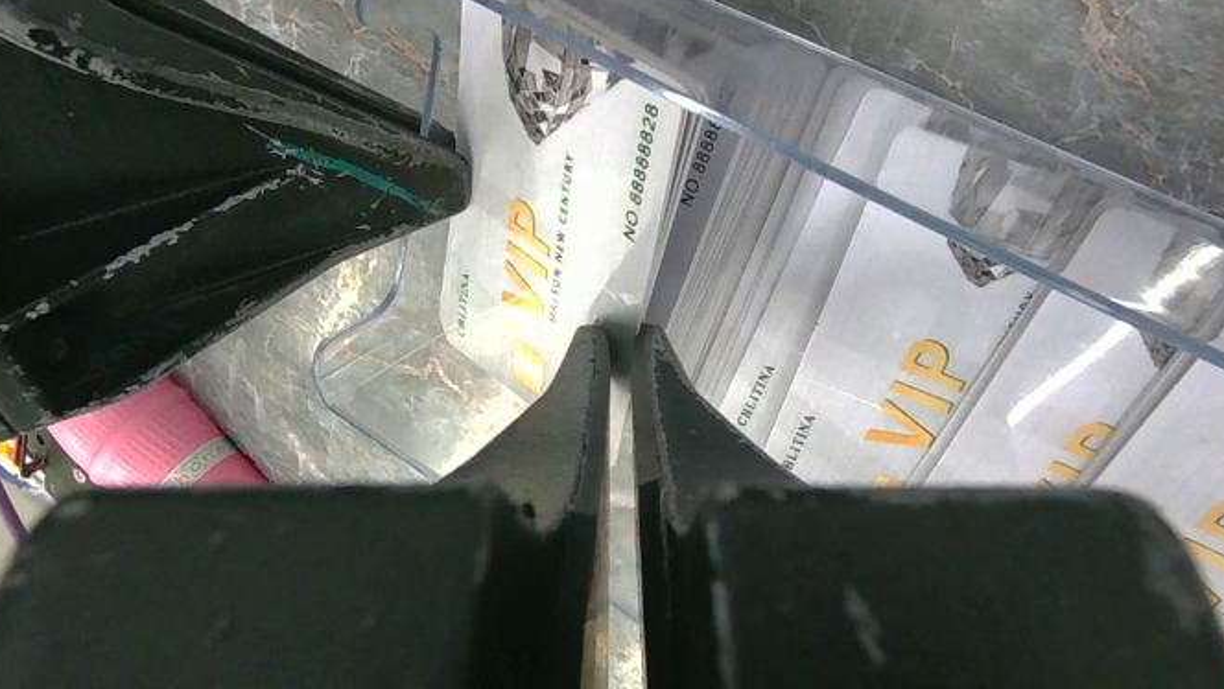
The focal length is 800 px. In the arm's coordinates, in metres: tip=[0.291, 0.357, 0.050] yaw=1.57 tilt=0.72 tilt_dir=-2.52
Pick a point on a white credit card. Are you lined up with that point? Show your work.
White credit card: pixel (552, 238)
Going straight down, the gripper lands at: (709, 274)
Offset right in the picture ≈ -0.015 m
Offset up in the picture ≈ 0.018 m
Picture right, in the arm's axes = (cos(yaw), sin(yaw)) = (cos(1.57), sin(1.57)) = (0.001, 1.000)
Picture up, in the arm's axes = (-sin(yaw), cos(yaw)) = (-1.000, 0.001)
Move = offset right · picture right + offset up · picture up = -0.015 · (0.001, 1.000) + 0.018 · (-1.000, 0.001) = (-0.018, -0.015) m
Goal = tip + move = (0.291, 0.357) + (-0.018, -0.015) = (0.273, 0.342) m
Length of the move = √((-0.018)² + (-0.015)²) = 0.023 m
Lined up (within 0.02 m)? 0.023 ≥ 0.02, so no
